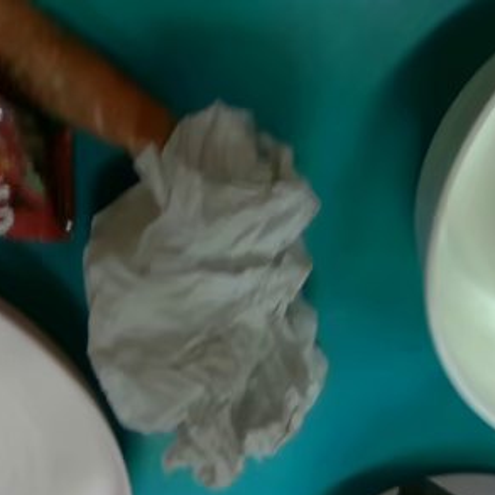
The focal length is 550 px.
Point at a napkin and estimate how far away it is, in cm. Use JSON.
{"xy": [208, 362], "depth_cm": 14.9}
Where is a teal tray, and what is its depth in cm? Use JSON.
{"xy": [348, 70], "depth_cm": 14.4}
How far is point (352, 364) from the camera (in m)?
0.182
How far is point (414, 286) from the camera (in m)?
0.167
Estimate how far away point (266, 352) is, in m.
0.154
